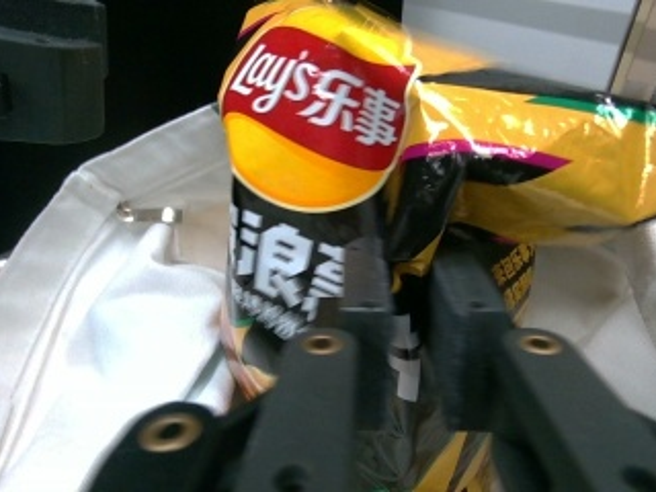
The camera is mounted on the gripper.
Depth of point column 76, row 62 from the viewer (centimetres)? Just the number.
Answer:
10.5
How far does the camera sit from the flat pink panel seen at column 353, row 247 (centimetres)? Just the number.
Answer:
Not found
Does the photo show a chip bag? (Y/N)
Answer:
Y
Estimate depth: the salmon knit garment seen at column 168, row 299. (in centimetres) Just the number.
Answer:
Can't see any salmon knit garment
